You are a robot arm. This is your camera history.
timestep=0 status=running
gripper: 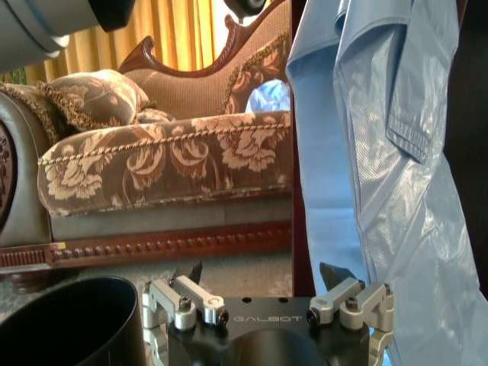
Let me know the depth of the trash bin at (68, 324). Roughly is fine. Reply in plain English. Around 0.5 m.
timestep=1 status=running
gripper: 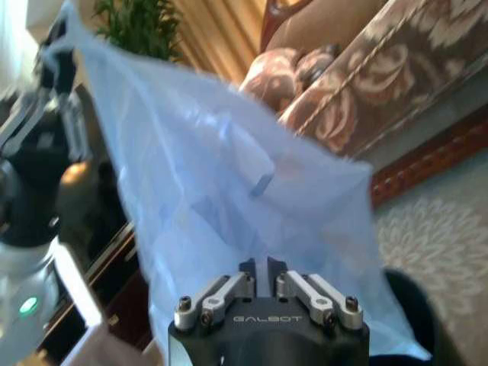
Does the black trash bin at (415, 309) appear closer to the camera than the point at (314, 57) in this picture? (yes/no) Yes
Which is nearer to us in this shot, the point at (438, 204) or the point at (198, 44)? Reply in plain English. Going with the point at (438, 204).
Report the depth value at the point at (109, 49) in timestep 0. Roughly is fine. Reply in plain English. 2.3 m, roughly.
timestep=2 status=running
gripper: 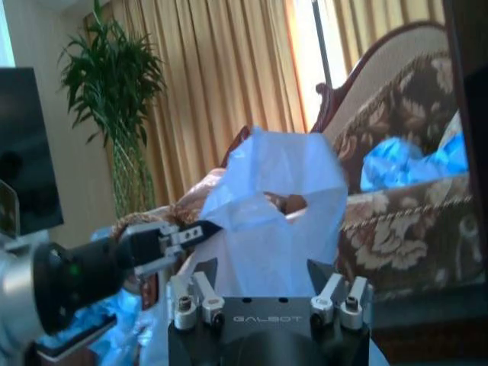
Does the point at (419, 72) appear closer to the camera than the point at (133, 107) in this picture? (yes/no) Yes
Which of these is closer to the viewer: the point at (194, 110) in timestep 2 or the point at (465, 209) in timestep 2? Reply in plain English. The point at (465, 209) in timestep 2 is closest.
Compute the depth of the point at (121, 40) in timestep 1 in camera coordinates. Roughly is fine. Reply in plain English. I'd estimate 1.9 m.
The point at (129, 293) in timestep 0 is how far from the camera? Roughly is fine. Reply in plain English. Its depth is about 0.5 m.
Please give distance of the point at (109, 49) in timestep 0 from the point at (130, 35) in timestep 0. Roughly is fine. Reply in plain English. Estimated: 0.2 m.
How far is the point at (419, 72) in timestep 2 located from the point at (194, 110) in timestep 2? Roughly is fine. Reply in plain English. Around 1.9 m.
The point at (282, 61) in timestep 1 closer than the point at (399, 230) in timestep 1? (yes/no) No
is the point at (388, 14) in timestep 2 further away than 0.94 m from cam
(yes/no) Yes
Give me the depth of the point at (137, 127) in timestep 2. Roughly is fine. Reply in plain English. It's roughly 2.1 m from the lens.
